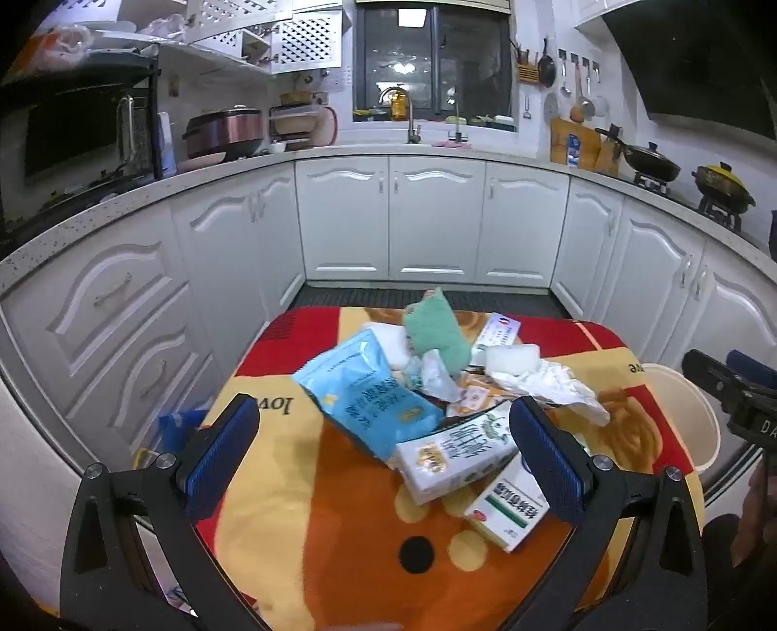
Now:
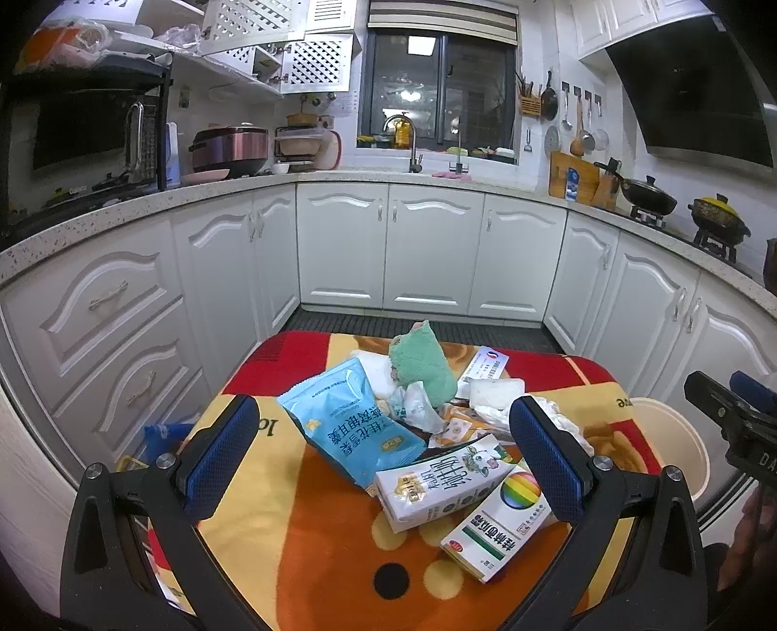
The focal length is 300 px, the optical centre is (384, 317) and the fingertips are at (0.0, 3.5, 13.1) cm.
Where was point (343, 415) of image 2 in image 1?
[360, 388]
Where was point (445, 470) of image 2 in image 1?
[465, 439]
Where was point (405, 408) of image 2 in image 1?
[422, 378]
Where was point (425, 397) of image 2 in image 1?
[441, 365]
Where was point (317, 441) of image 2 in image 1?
[335, 416]
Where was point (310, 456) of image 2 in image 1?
[329, 431]
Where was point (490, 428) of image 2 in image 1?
[507, 395]
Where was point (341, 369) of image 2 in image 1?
[355, 342]
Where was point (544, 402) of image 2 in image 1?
[558, 367]
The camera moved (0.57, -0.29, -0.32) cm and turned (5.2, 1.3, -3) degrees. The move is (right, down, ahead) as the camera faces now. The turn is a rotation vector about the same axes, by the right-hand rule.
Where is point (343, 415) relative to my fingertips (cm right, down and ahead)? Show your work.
In image 1: (360, 388)
Lens distortion: small
Without the rotation = (360, 388) rotated by (-5.2, -1.3, 3) degrees = (348, 416)
Disparity in x = 348 - 343 = 5 px, too small to triangulate
Depth by eye: about 24.6 cm
Right of the camera: about -3.5 cm
Down from the camera: about 8.4 cm
Offset = (right, down, depth) - fingertips = (-3.5, 8.4, 24.6) - (0.0, 3.5, 13.1) = (-3.5, 4.9, 11.5) cm
Between the fingers? no
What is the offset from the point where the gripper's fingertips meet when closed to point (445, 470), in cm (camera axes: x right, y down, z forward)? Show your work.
In image 1: (465, 439)
Lens distortion: too large to triangulate
Depth by eye: about 22.1 cm
Right of the camera: about 5.0 cm
Down from the camera: about 12.7 cm
Offset = (right, down, depth) - fingertips = (5.0, 12.7, 22.1) - (0.0, 3.5, 13.1) = (5.0, 9.2, 9.0) cm
Between the fingers? no
